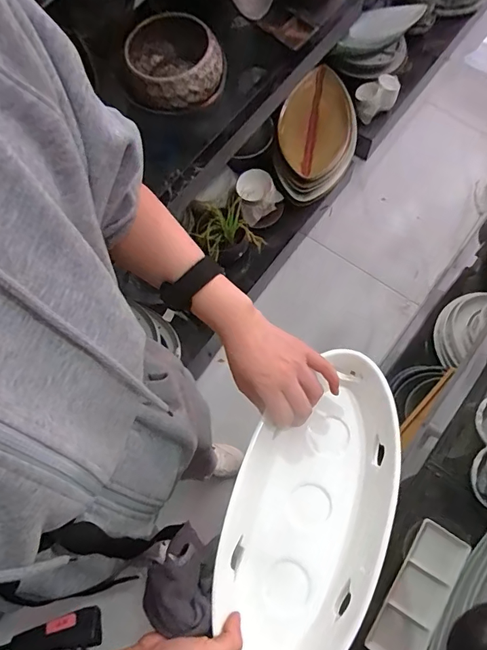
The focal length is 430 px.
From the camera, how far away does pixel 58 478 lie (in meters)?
0.24

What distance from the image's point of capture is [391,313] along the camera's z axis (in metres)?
1.46

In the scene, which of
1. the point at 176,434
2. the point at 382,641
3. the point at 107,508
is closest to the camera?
the point at 107,508

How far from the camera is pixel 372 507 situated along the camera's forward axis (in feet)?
1.33

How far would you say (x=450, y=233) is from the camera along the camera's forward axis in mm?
1543

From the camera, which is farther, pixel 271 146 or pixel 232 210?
pixel 271 146

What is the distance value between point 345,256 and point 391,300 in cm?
22.8

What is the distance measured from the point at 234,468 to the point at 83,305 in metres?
1.05

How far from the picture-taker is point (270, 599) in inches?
15.08

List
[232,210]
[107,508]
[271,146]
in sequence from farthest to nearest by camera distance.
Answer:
[271,146] > [232,210] > [107,508]

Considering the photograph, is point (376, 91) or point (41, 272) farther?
point (376, 91)

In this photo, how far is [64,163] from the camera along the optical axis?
0.26m

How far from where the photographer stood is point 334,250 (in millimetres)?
1536

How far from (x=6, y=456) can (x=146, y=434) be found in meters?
0.26

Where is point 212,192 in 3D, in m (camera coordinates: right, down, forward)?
(-0.103, -0.459, 1.548)

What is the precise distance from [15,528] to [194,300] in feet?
0.81

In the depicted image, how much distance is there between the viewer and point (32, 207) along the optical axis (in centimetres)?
22.4

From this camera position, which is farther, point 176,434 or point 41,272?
point 176,434

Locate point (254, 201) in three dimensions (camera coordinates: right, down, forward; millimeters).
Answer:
(38, -362, 1306)

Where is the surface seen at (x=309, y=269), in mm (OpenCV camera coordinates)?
(249, -202, 1585)

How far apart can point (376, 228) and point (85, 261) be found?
146.0cm

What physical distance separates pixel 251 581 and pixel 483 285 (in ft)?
4.25

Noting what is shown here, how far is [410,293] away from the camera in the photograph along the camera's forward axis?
4.721 ft
